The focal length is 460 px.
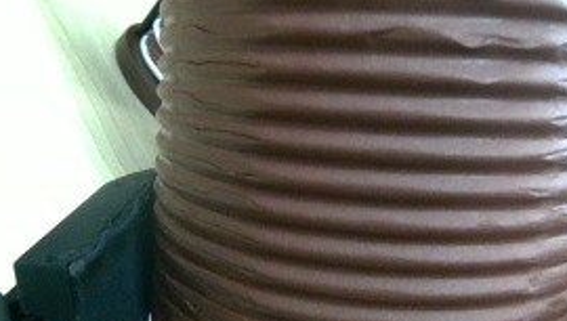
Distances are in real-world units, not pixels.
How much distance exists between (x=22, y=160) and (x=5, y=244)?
3.9cm

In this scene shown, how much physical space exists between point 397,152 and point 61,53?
23.7 cm

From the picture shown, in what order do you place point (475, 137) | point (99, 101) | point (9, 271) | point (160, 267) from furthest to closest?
point (99, 101) > point (9, 271) > point (160, 267) > point (475, 137)

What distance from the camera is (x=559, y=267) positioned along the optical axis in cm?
5.8

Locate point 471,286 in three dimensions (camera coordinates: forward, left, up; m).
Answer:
(0.054, -0.023, -0.015)

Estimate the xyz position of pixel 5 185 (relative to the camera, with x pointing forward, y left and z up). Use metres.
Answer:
(0.165, 0.096, -0.009)

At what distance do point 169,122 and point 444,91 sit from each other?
4.0 centimetres

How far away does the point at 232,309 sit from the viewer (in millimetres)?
61

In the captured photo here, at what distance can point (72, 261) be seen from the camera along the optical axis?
0.062 m

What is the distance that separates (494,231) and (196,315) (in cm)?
4.2

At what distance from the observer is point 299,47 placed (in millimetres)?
53

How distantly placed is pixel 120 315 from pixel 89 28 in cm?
25.1

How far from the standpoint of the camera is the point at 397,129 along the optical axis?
0.169 feet

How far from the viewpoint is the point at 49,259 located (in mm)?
62

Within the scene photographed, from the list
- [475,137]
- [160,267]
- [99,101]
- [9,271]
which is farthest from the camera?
[99,101]

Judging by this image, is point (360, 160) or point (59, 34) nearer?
point (360, 160)

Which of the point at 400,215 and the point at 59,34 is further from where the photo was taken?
the point at 59,34

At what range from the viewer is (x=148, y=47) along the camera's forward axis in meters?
0.289

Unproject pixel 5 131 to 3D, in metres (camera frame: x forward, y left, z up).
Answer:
(0.181, 0.105, 0.011)

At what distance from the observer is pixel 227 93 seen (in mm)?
59

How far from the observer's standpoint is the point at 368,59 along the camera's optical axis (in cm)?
5.1

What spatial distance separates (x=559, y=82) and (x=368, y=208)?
1.11 inches

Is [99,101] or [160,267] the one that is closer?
[160,267]
